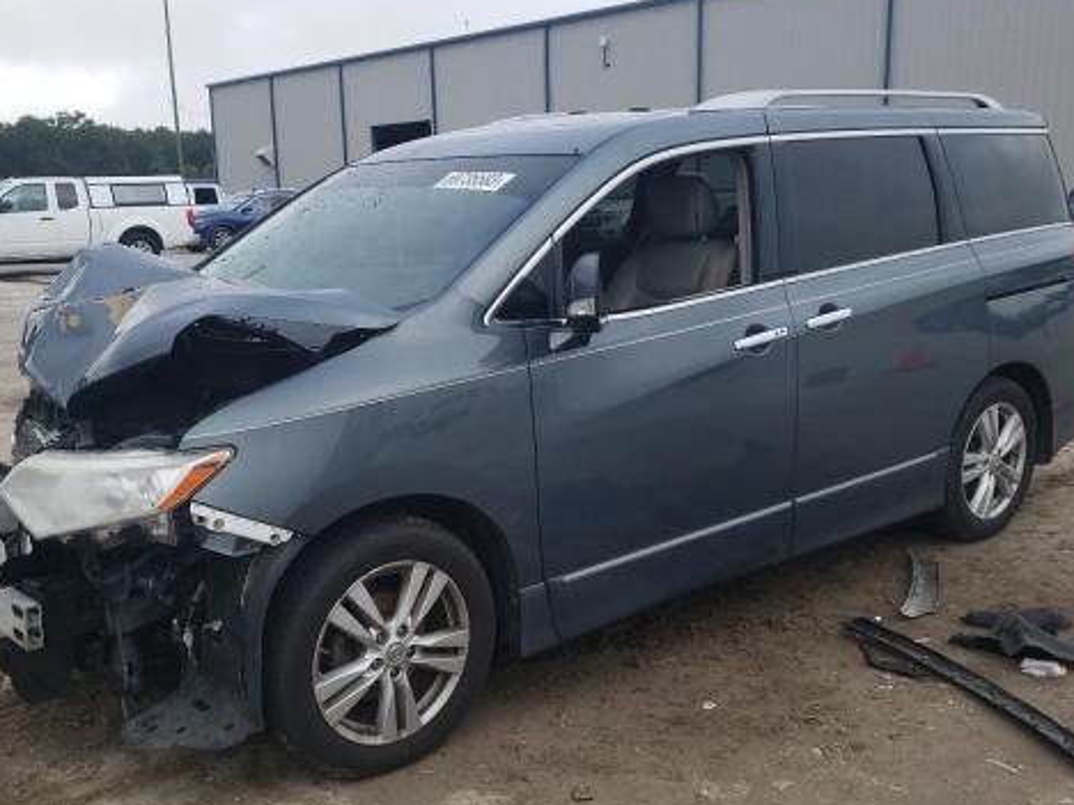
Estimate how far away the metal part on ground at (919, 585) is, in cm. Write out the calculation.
Endpoints: (920, 552), (909, 619)
True size ≈ 27.9 cm
Size in the image = √((920 - 909)² + (619 - 552)²) = 68 px
Focal length ≈ 1200 px
Distance = focal length · true size / size in the image = 1200 · 27.9 / 68 = 492.4 cm
